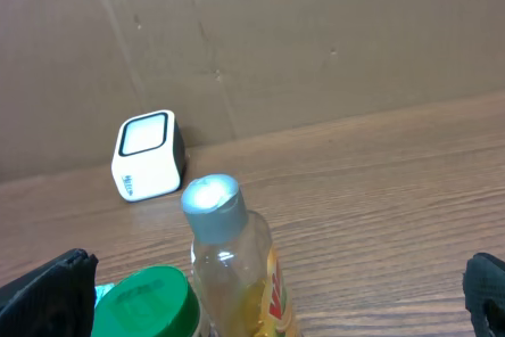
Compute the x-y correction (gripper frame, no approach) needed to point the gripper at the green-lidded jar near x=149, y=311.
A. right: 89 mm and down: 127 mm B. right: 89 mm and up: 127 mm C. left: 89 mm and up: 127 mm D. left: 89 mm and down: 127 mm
D.
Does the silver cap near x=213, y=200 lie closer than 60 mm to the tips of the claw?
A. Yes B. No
B.
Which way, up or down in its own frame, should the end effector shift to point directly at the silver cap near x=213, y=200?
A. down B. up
A.
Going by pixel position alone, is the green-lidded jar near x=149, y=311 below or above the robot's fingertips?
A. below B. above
A.
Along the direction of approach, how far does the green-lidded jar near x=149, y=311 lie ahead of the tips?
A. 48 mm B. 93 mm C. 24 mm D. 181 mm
B.
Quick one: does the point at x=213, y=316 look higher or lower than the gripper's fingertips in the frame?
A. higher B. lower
B.
